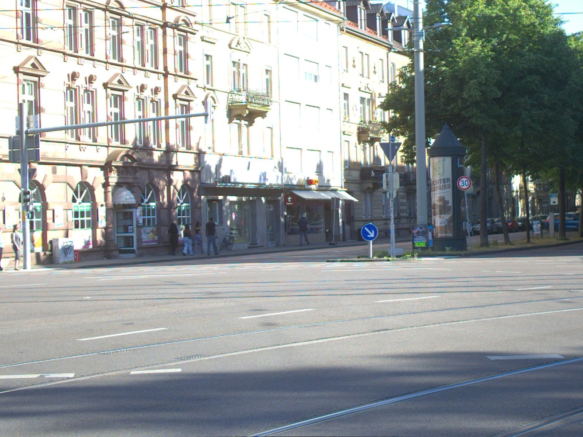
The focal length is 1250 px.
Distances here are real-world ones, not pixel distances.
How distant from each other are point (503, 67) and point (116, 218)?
18.8 meters

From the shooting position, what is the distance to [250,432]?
27.6 ft

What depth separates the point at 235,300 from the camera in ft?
68.7

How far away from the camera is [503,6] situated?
56485mm

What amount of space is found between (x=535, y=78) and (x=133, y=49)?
18647mm

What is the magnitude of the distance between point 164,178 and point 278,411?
172 feet

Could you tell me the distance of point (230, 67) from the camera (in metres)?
68.2

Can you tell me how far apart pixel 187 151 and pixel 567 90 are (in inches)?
752

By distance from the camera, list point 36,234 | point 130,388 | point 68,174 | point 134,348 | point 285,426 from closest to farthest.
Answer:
1. point 285,426
2. point 130,388
3. point 134,348
4. point 36,234
5. point 68,174

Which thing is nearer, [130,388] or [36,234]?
[130,388]

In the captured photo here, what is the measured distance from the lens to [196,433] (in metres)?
8.37

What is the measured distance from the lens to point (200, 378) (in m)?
11.1

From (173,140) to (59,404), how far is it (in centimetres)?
5293

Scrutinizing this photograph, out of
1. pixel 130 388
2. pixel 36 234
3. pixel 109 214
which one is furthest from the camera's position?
pixel 109 214

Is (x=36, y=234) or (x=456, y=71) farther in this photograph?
(x=456, y=71)

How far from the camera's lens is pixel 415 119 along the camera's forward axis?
189 ft

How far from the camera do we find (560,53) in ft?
186

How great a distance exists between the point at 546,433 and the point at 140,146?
51090 millimetres

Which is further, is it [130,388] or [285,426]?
[130,388]

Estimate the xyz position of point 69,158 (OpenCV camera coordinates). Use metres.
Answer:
(-9.36, -2.52, 52.55)

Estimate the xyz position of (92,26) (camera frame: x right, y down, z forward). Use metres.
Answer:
(-8.80, -8.42, 55.18)

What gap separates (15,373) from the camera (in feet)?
39.2

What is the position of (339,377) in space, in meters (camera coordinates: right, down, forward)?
(0.42, 1.37, 10.87)
